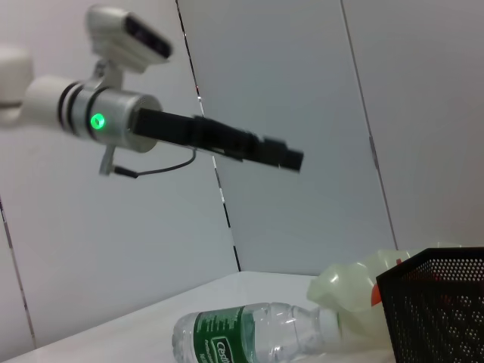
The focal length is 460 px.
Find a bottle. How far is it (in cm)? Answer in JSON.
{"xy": [276, 332], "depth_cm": 46.9}
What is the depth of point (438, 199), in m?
0.59
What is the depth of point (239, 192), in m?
0.93
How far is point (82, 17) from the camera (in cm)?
86.3
